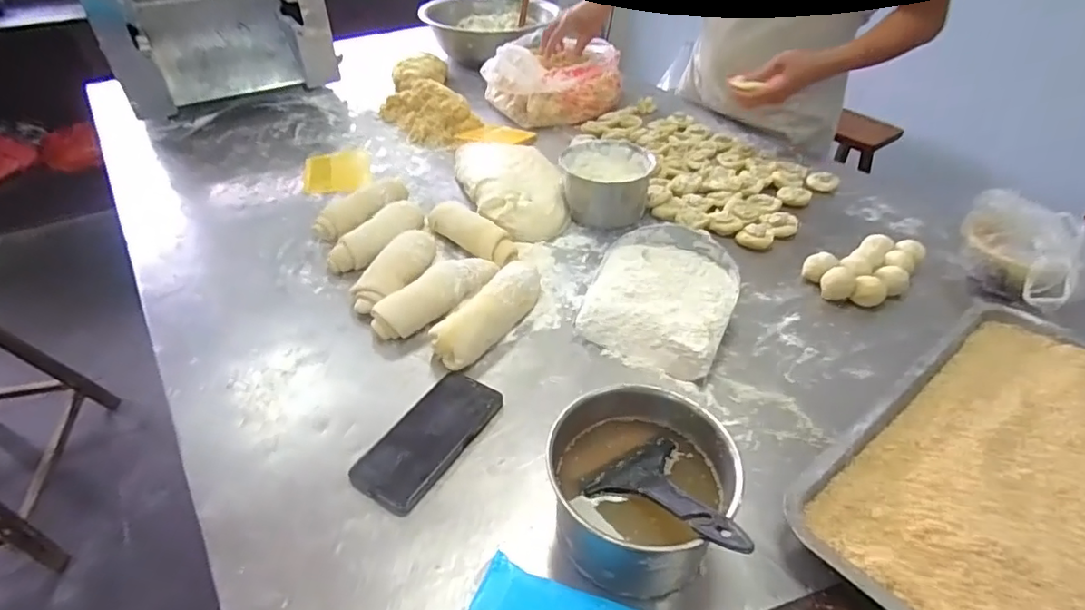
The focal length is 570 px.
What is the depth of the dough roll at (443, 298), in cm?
75.5
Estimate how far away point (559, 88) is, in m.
1.28
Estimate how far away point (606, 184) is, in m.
0.92
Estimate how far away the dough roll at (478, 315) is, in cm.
72.6
